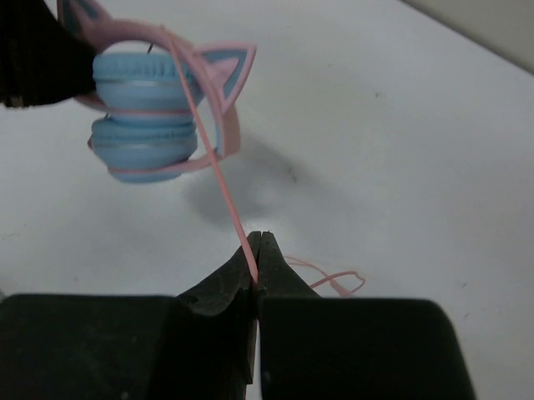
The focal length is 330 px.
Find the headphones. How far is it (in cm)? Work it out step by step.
Position in the image: (145, 142)
Opposite edges: (130, 182), (156, 26)
Span in pixels = √((156 - 130)² + (182 - 26)²) = 158 px
Physical span ≈ 12.1 cm
Depth = focal length · physical span / span in pixels = 330 · 12.1 / 158 = 25.3 cm
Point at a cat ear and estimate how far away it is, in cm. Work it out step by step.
Position in the image: (229, 62)
Opposite edges: (210, 80), (253, 61)
Span in pixels = √((253 - 210)² + (80 - 61)²) = 47 px
Physical span ≈ 3.3 cm
Depth = focal length · physical span / span in pixels = 330 · 3.3 / 47 = 23.2 cm
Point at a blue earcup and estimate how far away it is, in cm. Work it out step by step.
Position in the image: (134, 82)
Opposite edges: (144, 54), (144, 170)
Span in pixels = 170 - 54 = 116 px
Physical span ≈ 8.7 cm
Depth = focal length · physical span / span in pixels = 330 · 8.7 / 116 = 24.7 cm
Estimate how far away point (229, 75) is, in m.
0.234
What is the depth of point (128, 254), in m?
0.456
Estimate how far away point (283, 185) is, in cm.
45.2
